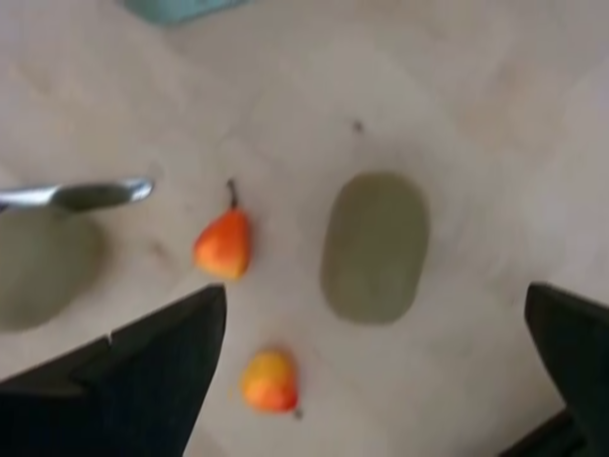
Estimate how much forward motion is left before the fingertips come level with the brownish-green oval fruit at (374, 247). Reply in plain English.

Along the tool axis, the brownish-green oval fruit at (374, 247) sits beyond the tool tip by 6.3 cm.

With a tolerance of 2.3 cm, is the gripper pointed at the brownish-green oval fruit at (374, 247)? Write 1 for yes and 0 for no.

1

